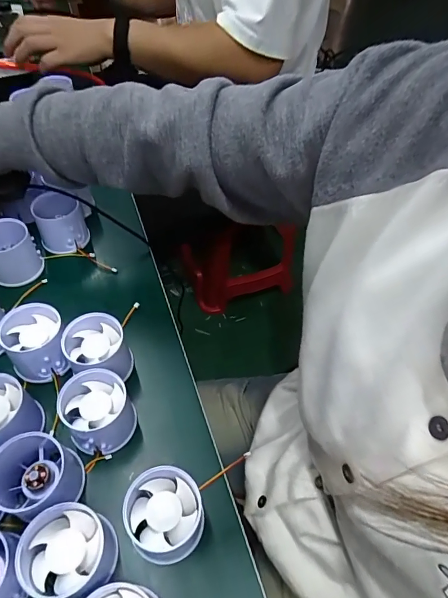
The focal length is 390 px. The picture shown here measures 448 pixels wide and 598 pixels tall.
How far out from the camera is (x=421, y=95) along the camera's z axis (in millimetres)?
217

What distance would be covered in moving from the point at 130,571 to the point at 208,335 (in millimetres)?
1041

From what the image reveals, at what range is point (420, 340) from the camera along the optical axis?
21.9 centimetres

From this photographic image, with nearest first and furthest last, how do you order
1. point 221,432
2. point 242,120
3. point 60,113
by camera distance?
point 242,120
point 60,113
point 221,432

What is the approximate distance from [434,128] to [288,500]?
0.354 m

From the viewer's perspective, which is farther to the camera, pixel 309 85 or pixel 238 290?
pixel 238 290

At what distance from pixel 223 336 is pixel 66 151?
3.444ft

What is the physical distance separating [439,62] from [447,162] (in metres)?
0.059

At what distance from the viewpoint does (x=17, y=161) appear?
0.364 m

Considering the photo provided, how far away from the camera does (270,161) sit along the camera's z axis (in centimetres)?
27.3

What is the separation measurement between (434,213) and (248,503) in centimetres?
36.2

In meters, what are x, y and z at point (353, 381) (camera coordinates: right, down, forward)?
(0.085, 0.054, 0.258)

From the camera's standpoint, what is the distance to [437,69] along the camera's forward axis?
0.714 feet

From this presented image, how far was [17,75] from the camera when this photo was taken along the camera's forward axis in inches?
25.76

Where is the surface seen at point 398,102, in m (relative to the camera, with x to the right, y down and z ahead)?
(0.099, -0.112, 0.225)

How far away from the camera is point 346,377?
0.263m

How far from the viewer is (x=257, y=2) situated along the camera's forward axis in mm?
558

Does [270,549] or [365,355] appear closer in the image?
[365,355]

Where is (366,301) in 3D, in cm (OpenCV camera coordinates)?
(9.0, 0.2, 24.9)

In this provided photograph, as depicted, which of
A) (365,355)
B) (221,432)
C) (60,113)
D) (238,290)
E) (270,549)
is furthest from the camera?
(238,290)

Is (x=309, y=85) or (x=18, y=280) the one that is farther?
(x=18, y=280)

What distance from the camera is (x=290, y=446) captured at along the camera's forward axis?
433mm

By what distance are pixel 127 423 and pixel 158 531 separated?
9.8cm
